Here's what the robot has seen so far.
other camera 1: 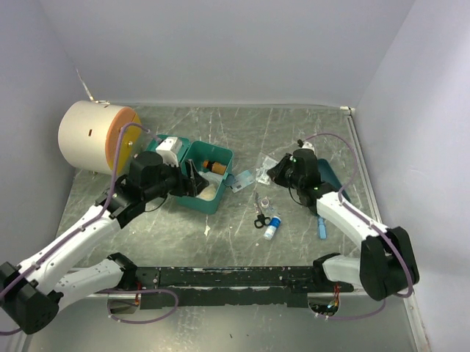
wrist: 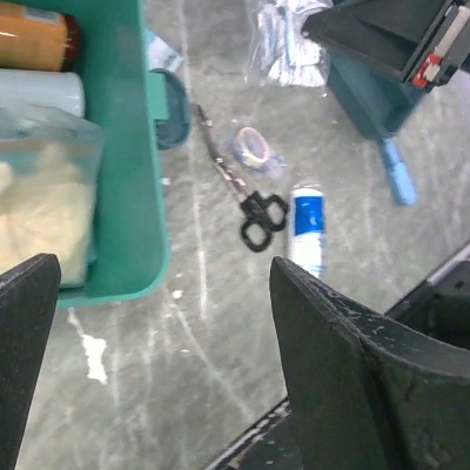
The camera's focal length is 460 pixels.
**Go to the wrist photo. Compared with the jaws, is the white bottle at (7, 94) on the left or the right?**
Left

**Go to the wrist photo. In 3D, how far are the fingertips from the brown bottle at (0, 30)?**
23.3 cm

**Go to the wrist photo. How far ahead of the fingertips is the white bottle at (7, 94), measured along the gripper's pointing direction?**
16.2 cm

